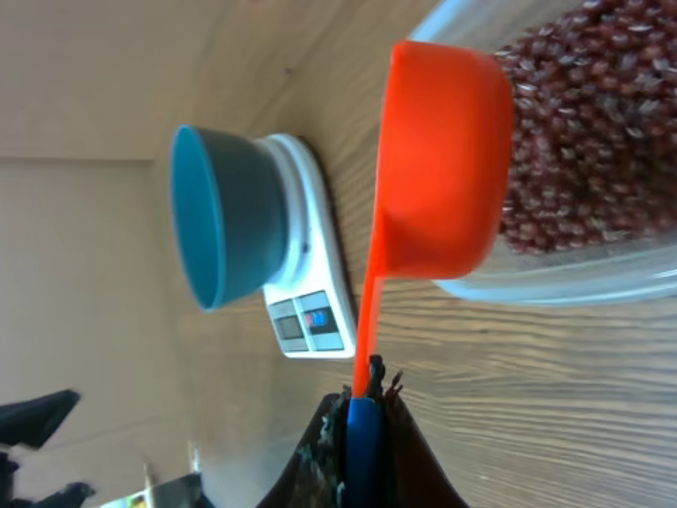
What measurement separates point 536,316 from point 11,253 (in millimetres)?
1108

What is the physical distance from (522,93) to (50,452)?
3.874 ft

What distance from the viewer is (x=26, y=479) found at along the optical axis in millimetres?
993

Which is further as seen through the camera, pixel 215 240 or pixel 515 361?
pixel 215 240

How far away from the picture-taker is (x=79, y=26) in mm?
600

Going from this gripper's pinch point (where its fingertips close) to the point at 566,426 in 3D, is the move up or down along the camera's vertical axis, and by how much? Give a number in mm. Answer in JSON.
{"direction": "down", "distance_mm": 57}

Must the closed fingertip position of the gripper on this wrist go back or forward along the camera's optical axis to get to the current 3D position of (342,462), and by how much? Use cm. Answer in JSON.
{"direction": "back", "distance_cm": 2.7}

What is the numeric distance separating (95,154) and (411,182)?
112.5 centimetres

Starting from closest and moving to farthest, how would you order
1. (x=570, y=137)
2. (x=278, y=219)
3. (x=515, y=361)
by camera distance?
1. (x=570, y=137)
2. (x=515, y=361)
3. (x=278, y=219)

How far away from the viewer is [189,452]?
1153 mm

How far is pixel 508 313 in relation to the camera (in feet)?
0.836

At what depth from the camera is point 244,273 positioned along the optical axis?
0.383 meters

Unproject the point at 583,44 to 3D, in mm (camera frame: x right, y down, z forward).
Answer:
(93, -80, 165)

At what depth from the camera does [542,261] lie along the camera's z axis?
0.615 feet

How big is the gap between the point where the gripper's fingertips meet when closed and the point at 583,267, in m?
0.091

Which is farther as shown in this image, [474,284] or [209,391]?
[209,391]

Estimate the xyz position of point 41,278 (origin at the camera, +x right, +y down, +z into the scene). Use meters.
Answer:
(-0.638, 0.053, 1.040)

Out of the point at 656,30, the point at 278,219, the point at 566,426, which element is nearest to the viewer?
the point at 656,30

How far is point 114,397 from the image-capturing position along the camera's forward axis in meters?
1.088

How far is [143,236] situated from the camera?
3.795 ft

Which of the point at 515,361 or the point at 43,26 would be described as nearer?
the point at 515,361

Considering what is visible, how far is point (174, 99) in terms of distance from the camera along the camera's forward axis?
0.843m

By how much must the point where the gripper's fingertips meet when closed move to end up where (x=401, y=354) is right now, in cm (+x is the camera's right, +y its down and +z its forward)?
(4.1, 4.3, 25.6)

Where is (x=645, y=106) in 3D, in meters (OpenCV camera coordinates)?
(0.109, -0.052, 0.152)

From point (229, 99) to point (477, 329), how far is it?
477 mm

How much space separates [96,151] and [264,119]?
0.692 meters

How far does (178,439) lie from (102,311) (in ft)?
1.173
